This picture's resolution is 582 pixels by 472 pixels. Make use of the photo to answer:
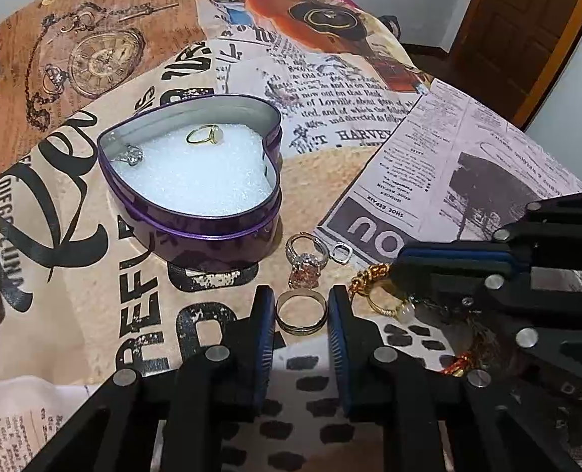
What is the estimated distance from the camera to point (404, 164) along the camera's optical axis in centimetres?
19.1

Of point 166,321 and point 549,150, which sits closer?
point 166,321

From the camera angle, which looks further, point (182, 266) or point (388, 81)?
point (388, 81)

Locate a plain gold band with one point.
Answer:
(301,315)

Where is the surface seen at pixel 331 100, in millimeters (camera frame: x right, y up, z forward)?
(31, 105, 222)

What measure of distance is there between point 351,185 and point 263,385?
12.9 centimetres

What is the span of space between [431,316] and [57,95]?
496 millimetres

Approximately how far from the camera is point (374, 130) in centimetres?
21.0

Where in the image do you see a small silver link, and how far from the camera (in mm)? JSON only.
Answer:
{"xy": [341, 254], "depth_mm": 150}

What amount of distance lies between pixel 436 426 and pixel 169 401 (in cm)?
6.4

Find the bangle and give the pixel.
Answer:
[365, 279]

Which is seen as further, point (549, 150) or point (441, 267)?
point (549, 150)

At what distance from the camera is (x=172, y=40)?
33.7 centimetres

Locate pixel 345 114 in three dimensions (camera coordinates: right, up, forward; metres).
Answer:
(0.041, 0.092, 0.217)

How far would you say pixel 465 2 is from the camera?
1.33 m

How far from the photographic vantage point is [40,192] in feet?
0.51

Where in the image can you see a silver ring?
(129, 154)

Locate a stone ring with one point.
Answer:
(310, 253)

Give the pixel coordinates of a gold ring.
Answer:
(203,134)

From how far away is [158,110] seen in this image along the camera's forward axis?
154 mm

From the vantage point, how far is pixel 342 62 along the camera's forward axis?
0.867 feet

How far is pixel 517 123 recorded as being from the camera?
35.77 inches

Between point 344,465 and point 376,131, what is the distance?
8.11 inches
